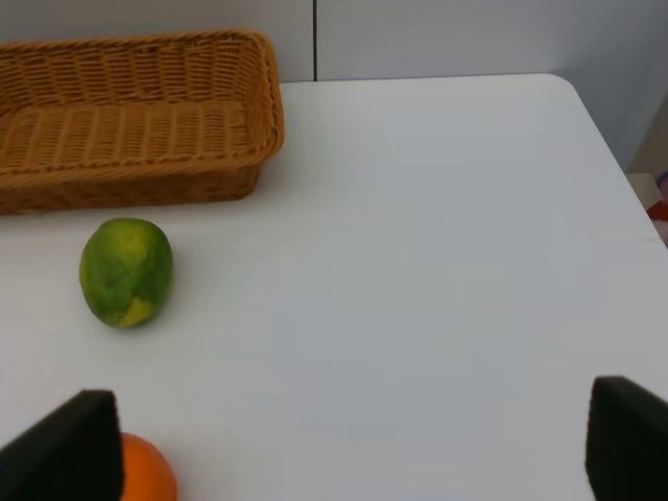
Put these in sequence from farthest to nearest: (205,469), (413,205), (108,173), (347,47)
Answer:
(347,47), (413,205), (108,173), (205,469)

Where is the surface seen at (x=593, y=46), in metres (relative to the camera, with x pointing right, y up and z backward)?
(0.259, 0.208, -0.649)

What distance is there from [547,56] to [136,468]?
55.0cm

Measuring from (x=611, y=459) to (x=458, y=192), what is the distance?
458mm

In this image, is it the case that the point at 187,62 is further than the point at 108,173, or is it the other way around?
the point at 187,62

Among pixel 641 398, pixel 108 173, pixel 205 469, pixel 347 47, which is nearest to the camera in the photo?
pixel 641 398

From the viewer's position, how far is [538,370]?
0.432 m

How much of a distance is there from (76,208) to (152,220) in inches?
2.47

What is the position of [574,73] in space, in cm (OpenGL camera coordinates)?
(24.9, 18.7, -67.3)

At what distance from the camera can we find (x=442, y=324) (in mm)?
456

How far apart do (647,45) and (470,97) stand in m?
0.190

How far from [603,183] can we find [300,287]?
0.287 metres

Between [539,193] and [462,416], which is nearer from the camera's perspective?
[462,416]

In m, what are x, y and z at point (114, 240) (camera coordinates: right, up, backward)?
(-0.148, 0.008, -0.425)

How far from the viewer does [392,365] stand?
43.2cm

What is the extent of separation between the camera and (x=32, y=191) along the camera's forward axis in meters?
0.486

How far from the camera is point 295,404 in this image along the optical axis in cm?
41.2

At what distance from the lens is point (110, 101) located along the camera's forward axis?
0.617 metres

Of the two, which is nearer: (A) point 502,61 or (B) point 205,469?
(B) point 205,469

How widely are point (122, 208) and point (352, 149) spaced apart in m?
0.208

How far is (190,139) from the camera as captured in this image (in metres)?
0.587

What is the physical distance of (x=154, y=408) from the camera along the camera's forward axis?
40.8 centimetres

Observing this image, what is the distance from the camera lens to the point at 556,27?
0.628m
